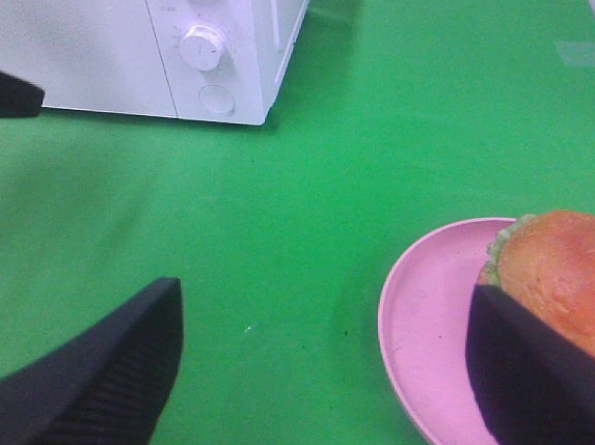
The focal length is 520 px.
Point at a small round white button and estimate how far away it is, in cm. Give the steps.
Location: (201, 45)
Edge pixels: (193, 65), (211, 29)
Span in pixels = √((211 - 193)² + (65 - 29)²) = 40 px
Physical span ≈ 3.6 cm
Distance = focal length · physical span / span in pixels = 520 · 3.6 / 40 = 46.8 cm
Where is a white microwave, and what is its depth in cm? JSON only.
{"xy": [151, 34], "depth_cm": 46.8}
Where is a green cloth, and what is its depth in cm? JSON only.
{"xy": [432, 108], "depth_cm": 57.2}
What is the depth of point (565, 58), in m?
0.631
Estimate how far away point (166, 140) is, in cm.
54.2
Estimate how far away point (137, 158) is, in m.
0.525
